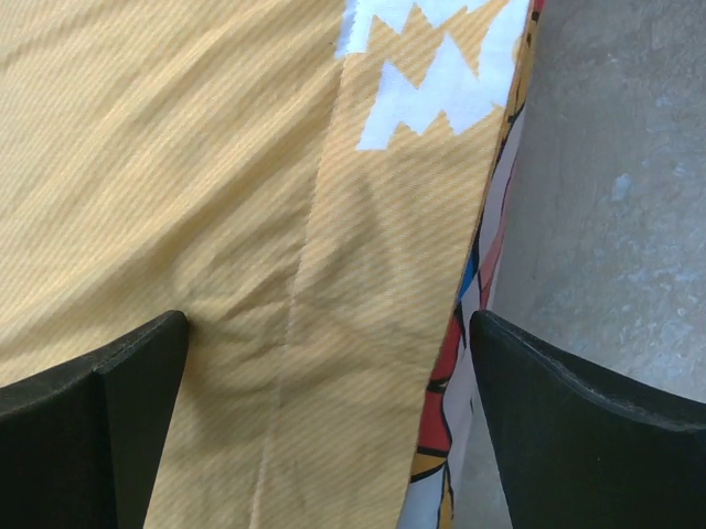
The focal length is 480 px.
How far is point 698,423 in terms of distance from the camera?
6.7 cm

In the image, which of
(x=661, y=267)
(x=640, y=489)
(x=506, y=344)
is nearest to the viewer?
(x=640, y=489)

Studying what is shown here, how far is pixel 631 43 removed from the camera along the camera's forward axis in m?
0.286

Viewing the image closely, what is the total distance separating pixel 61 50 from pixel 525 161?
10.05 inches

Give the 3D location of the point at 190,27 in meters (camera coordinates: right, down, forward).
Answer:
(-0.045, -0.065, 0.130)

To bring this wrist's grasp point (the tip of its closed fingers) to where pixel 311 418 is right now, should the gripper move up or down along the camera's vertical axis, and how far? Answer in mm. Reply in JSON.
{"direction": "down", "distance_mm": 26}

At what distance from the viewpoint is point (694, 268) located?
0.269 metres

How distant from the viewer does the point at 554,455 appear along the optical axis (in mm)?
95

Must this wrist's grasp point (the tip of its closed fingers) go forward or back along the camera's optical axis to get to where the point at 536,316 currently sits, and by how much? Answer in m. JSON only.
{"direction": "forward", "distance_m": 0.149}

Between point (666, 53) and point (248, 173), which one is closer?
point (248, 173)

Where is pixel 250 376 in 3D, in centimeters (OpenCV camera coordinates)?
(-3.0, 3.3, 13.9)

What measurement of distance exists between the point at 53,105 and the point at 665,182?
29.9 cm

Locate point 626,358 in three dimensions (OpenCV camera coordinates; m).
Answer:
(0.157, 0.054, 0.279)

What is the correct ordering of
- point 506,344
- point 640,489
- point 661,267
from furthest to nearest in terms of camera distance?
point 661,267, point 506,344, point 640,489

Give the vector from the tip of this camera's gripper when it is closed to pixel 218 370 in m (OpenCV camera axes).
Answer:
(-0.032, 0.014, -0.009)

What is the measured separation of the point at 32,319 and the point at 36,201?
3.7 centimetres

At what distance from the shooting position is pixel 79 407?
84mm

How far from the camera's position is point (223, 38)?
129mm

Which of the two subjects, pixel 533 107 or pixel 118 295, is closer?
pixel 118 295

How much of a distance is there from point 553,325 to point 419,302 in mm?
199

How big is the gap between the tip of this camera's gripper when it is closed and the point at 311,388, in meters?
0.023

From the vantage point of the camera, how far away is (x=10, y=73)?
0.146 metres

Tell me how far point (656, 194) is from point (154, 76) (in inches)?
10.64

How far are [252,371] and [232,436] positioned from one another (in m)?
0.023

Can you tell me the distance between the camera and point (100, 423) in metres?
0.091

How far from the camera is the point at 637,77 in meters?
0.284

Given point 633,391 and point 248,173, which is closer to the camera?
point 633,391
